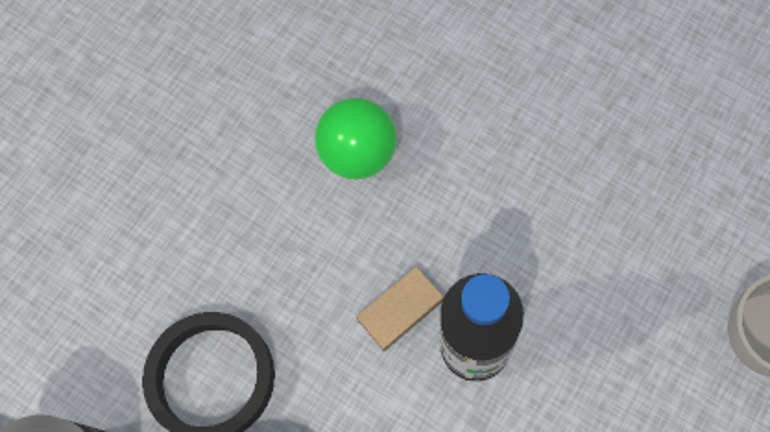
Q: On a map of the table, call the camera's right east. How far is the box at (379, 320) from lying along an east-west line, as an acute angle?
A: 40 deg.
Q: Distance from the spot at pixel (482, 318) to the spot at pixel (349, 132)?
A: 22.6 centimetres.
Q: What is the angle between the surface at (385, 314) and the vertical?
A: 90 deg.
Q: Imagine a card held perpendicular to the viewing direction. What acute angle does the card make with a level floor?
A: 17 deg.
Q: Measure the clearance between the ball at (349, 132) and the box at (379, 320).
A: 8.1 centimetres.
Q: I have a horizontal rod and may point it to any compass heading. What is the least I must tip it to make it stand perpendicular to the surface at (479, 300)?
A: 90 deg.
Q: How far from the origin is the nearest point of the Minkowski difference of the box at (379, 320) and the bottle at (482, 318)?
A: 1.5 centimetres.
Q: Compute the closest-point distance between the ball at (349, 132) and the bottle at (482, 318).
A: 12.7 centimetres.
